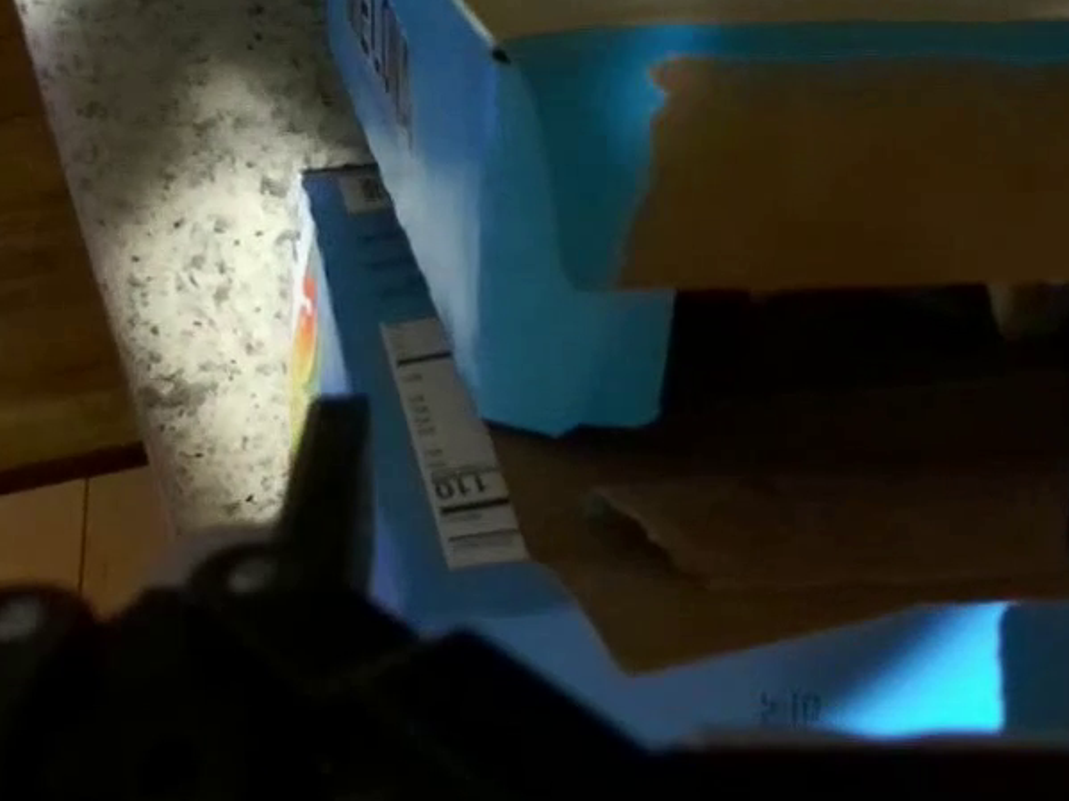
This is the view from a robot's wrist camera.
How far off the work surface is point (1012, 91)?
around 22.9 cm
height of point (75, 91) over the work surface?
around 0.0 cm
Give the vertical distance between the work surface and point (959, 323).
around 19.8 cm
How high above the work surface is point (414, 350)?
around 12.4 cm
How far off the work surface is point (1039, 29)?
around 22.0 cm
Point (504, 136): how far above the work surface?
around 21.6 cm
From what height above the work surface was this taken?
around 37.8 cm
